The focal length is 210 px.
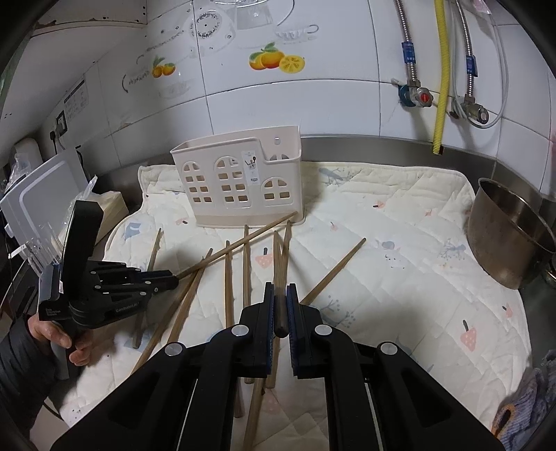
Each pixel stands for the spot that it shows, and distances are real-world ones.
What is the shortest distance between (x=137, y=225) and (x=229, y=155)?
0.863ft

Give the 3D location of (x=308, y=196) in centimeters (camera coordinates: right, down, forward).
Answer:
(5.7, -7.4, 38.9)

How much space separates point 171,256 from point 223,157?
0.171 meters

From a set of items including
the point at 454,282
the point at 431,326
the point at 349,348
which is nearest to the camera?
the point at 349,348

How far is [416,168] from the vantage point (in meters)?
0.330

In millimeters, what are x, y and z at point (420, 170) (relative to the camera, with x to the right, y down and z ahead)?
(273, -126, 328)

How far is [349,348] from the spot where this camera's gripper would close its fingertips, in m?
0.072

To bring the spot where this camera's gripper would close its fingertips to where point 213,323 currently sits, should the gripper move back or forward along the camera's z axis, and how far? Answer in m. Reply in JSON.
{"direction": "forward", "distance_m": 0.079}

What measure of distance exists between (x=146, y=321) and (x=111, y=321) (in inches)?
2.99

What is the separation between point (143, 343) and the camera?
0.187 metres

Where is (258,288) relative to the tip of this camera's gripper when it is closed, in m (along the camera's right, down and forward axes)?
(-0.024, 0.024, 0.114)

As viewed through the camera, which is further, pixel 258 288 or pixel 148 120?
pixel 148 120

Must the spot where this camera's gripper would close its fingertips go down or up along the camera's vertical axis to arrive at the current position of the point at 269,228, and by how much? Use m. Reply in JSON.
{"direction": "up", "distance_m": 0.049}

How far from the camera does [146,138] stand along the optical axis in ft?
1.370

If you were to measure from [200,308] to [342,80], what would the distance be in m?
0.418

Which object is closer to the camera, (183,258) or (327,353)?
(327,353)

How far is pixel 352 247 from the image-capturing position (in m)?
0.279

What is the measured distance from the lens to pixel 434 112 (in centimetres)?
27.7

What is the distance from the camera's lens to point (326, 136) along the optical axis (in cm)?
34.9

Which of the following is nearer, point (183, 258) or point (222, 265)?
point (222, 265)

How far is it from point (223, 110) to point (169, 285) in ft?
1.102

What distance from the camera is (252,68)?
0.988 feet

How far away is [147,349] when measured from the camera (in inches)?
7.07

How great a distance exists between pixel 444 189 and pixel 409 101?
7.22 inches

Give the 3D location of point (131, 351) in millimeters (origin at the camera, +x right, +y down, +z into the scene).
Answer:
(-167, 133, 176)

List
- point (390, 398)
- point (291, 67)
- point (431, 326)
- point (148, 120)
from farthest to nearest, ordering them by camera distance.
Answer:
point (148, 120) → point (291, 67) → point (431, 326) → point (390, 398)

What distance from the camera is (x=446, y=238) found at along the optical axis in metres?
0.259
